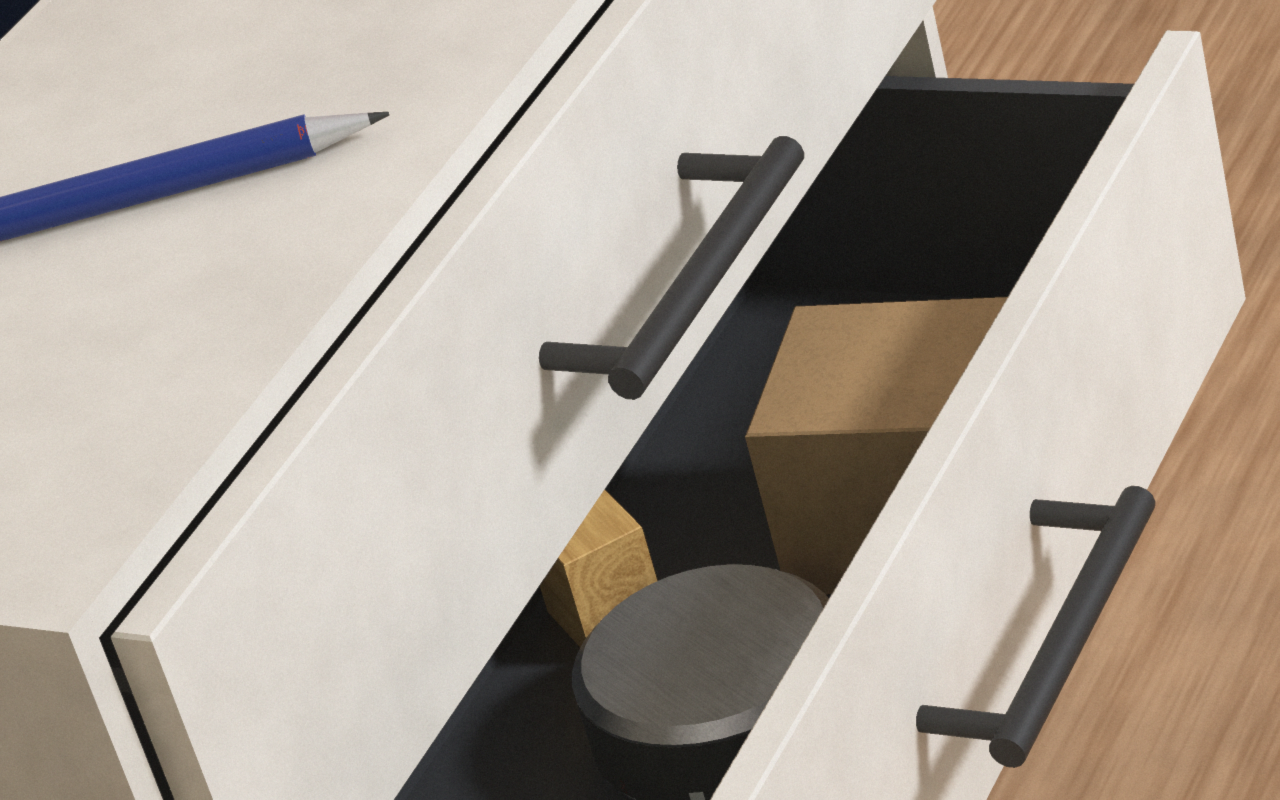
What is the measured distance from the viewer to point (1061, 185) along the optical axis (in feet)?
4.319

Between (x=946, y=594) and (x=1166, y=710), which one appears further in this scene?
(x=1166, y=710)

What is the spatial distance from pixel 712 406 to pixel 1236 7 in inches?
19.92

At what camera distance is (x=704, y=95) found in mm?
1148

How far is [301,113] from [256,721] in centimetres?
20.5

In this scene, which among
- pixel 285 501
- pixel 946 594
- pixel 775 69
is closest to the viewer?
pixel 285 501

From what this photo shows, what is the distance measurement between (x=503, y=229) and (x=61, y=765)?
0.204 metres

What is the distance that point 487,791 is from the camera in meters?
1.201

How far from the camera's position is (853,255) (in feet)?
4.510

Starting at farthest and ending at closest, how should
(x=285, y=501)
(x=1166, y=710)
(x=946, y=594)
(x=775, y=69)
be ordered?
(x=1166, y=710), (x=775, y=69), (x=946, y=594), (x=285, y=501)

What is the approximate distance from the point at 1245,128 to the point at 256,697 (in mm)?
819

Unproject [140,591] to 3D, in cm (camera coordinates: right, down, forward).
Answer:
(-14.5, 5.6, 111.8)

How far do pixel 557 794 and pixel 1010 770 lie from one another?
0.746 feet

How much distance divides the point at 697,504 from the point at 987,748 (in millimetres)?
190

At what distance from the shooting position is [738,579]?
1.201 metres

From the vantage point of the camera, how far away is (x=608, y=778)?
1.181 m

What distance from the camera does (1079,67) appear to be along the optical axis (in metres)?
1.737

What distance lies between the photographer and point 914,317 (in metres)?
1.242

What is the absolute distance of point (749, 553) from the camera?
127.0 cm

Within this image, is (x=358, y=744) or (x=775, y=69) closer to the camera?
(x=358, y=744)

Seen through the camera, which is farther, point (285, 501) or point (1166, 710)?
point (1166, 710)

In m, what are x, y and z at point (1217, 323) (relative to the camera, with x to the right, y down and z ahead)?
(0.196, -0.026, 1.302)

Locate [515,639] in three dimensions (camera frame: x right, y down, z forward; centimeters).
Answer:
(-4.1, 7.9, 126.2)
